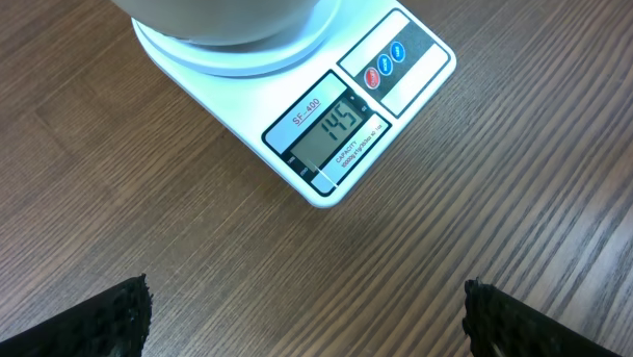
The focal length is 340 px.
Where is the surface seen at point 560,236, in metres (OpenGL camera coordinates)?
(0.164, -0.039, -0.225)

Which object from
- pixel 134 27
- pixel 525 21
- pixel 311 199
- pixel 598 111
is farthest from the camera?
pixel 525 21

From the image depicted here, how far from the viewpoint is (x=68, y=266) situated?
0.20 meters

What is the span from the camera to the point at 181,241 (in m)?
0.21

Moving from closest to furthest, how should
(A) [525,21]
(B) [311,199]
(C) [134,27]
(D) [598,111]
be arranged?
1. (B) [311,199]
2. (C) [134,27]
3. (D) [598,111]
4. (A) [525,21]

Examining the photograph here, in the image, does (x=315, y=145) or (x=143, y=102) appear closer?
(x=315, y=145)

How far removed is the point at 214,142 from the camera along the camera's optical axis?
0.23m

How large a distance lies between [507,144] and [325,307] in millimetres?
171

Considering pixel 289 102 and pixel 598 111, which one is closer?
pixel 289 102

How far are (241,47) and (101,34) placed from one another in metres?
0.12

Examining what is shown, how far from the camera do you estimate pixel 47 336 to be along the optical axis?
6.1cm

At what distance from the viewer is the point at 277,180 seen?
22.2 cm

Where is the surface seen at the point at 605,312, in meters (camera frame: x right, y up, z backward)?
(0.183, -0.085, -0.213)

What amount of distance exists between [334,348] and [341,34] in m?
0.20

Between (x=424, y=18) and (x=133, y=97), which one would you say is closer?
(x=133, y=97)

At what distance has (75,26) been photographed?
244mm

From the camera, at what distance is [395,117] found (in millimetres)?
223

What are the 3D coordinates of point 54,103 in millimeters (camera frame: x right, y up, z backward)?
(-178, 51, -226)

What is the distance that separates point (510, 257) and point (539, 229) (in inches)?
1.18

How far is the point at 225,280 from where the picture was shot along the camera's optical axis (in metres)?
0.20

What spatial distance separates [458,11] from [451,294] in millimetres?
219

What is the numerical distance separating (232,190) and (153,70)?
107 mm

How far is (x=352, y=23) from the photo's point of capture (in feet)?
0.77
